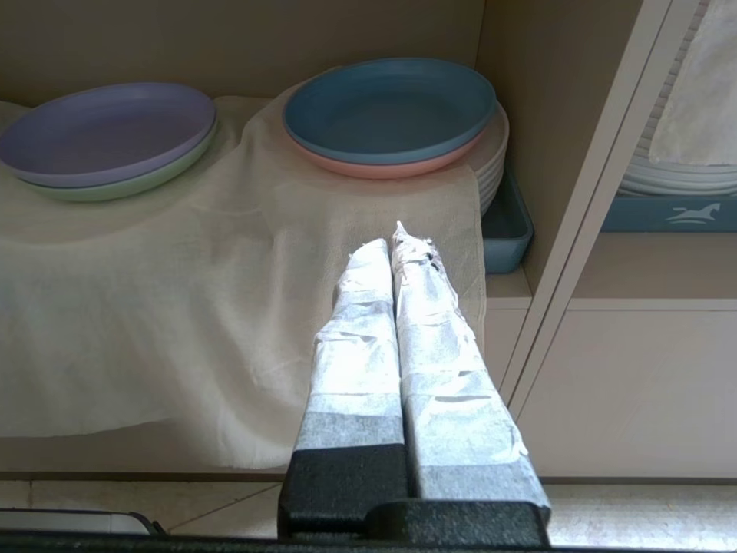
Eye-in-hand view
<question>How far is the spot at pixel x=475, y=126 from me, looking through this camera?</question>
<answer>406 millimetres.</answer>
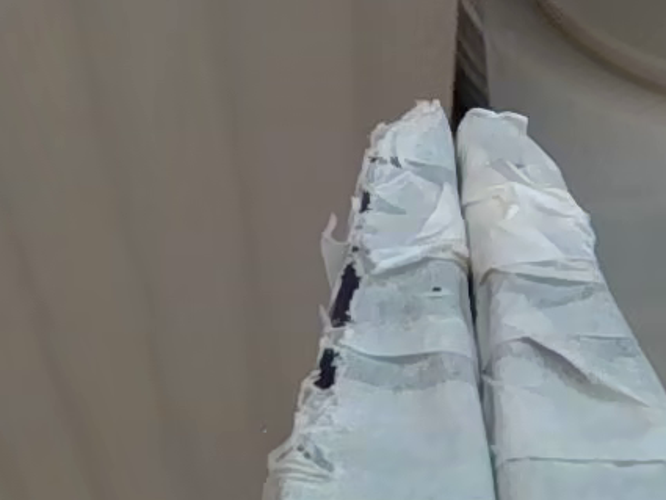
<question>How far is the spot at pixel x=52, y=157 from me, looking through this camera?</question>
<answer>340 millimetres.</answer>
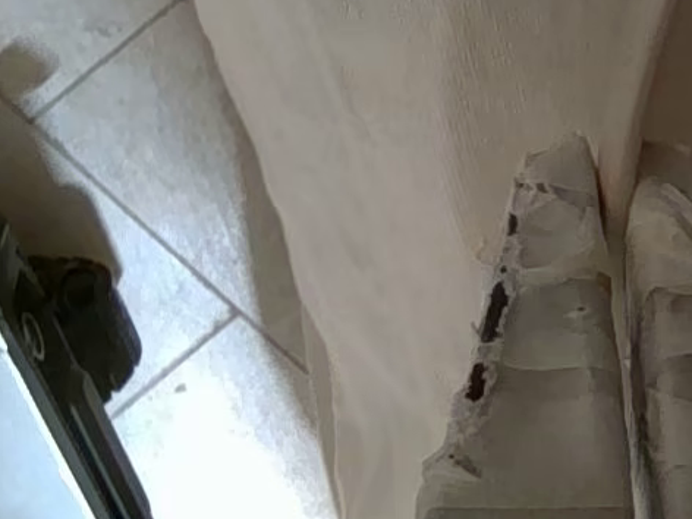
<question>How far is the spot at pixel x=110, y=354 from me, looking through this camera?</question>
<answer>559 millimetres.</answer>
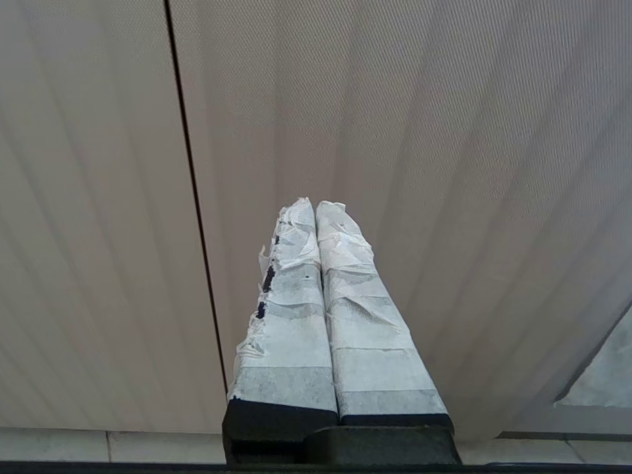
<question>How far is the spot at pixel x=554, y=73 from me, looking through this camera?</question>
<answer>267 millimetres.</answer>
